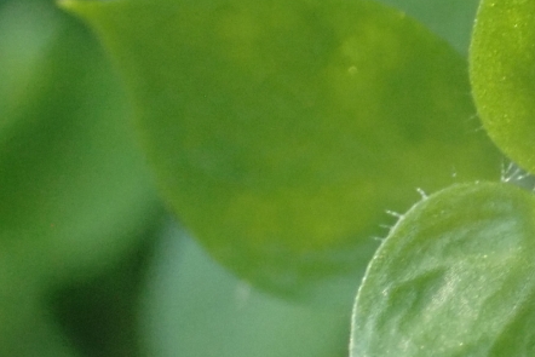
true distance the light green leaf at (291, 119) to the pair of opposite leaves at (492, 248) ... 0.7 centimeters
